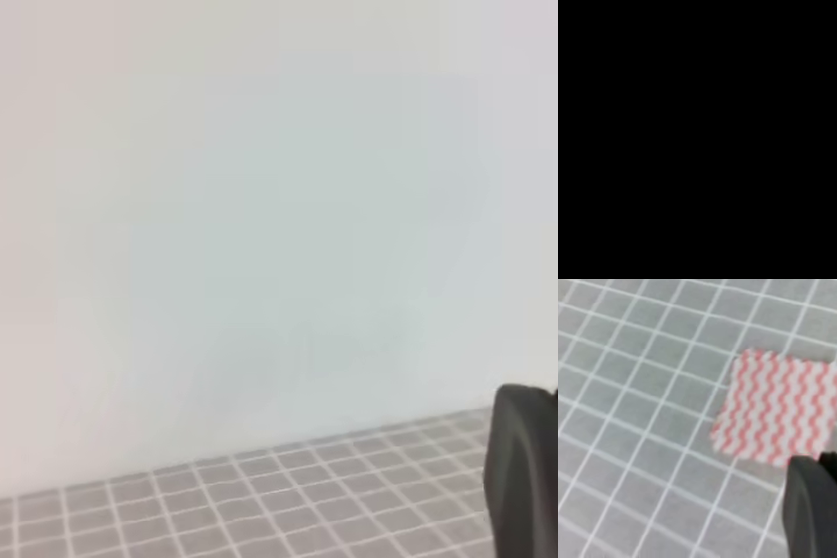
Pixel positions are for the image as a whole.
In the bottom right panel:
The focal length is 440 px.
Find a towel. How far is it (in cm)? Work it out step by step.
Location: (779, 408)
Endpoints: (726, 397), (835, 420)
Span in the image = √((835 - 726)² + (420 - 397)²) = 111 px
Actual span ≈ 9.9 cm
Depth = focal length · actual span / span in the image = 440 · 9.9 / 111 = 39.2 cm
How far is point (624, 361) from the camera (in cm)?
49.5
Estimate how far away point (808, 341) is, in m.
0.434
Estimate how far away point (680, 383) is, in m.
0.460
